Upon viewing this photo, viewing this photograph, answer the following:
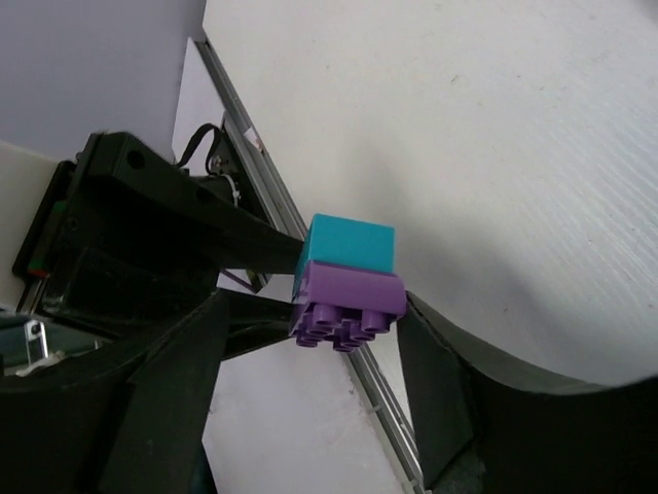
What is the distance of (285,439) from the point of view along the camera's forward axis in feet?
1.67

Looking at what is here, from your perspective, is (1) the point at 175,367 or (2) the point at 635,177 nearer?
(1) the point at 175,367

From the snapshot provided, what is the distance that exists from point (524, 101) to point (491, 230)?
7.3 centimetres

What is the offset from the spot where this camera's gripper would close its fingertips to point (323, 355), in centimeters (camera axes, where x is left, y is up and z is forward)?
(0.0, -8.7, 26.0)

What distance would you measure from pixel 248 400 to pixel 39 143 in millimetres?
551

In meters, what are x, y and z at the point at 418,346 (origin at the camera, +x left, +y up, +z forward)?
(-0.025, -0.026, 0.111)

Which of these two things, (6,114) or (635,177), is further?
(6,114)

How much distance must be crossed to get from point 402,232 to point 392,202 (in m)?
0.03

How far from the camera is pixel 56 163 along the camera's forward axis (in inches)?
6.15

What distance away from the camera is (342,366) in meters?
0.38

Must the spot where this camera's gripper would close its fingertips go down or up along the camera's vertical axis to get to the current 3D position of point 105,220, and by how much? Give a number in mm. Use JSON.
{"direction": "up", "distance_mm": 30}

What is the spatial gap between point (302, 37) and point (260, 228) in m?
0.27

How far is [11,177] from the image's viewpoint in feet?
0.47

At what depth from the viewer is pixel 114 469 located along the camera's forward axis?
71 mm

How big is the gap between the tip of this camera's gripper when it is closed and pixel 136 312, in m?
0.07

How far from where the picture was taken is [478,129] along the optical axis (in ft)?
0.79

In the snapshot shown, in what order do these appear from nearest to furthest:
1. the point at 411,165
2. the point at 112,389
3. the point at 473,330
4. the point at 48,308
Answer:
1. the point at 112,389
2. the point at 48,308
3. the point at 473,330
4. the point at 411,165

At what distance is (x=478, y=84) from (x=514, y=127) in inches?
1.42

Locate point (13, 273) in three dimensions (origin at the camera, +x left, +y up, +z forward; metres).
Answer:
(0.110, -0.007, 0.139)

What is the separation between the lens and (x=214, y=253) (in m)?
0.20

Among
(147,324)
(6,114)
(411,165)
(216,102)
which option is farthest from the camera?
(6,114)

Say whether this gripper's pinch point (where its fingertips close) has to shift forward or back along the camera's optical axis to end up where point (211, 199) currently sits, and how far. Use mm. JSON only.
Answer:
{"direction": "forward", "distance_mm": 34}

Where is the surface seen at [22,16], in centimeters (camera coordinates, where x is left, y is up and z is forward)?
(40.8, 31.3, 53.1)

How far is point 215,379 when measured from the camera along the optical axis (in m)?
0.13

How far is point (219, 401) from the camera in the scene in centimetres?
73.0

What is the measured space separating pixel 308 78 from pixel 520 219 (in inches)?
9.84

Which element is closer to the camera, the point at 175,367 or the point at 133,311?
the point at 175,367
